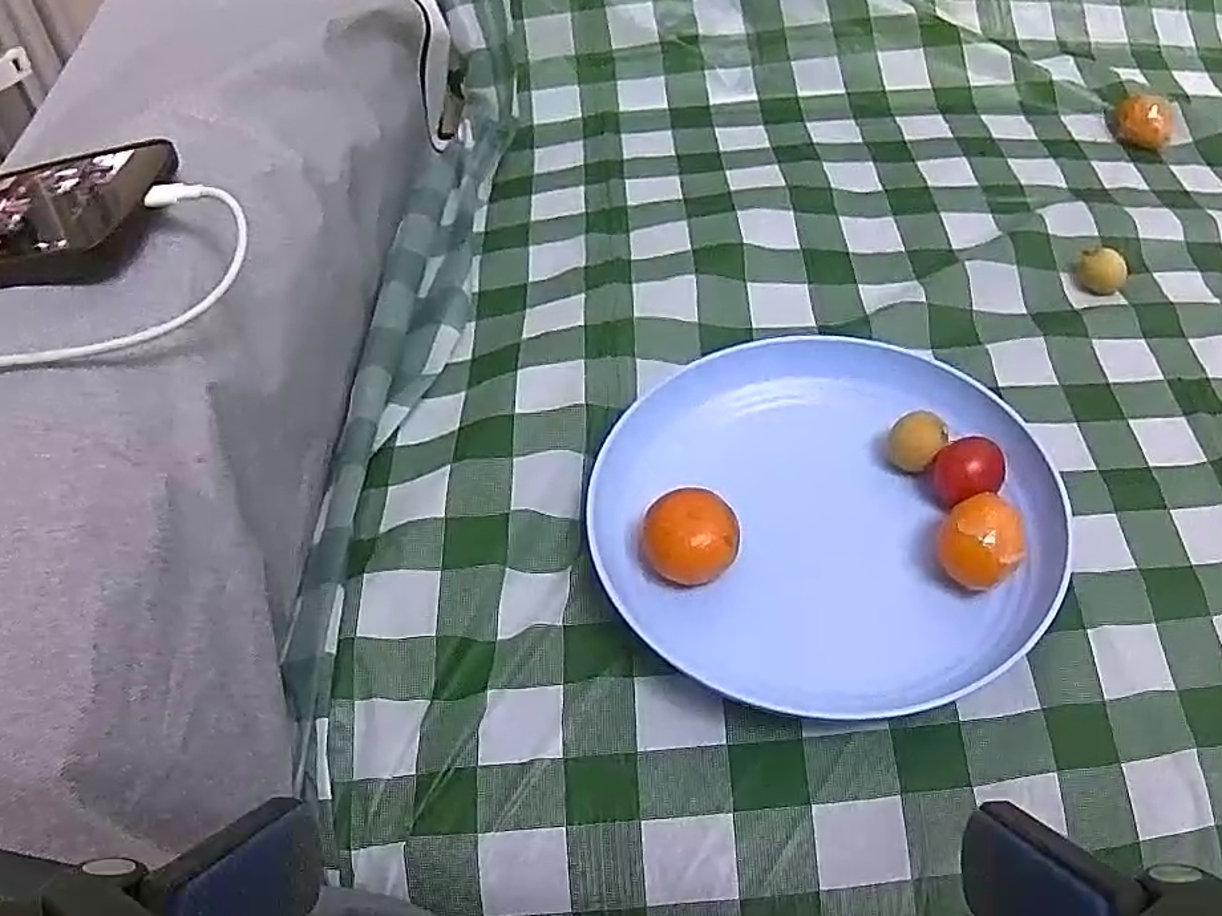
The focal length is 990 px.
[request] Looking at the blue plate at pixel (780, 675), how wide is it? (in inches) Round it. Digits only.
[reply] 8
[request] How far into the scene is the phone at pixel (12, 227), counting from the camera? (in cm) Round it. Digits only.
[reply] 31
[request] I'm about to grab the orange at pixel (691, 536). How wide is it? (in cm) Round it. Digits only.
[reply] 4
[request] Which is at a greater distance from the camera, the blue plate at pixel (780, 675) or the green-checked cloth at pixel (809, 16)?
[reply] green-checked cloth
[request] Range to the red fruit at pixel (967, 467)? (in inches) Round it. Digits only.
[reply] 16
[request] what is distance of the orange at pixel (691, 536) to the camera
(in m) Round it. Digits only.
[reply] 0.38
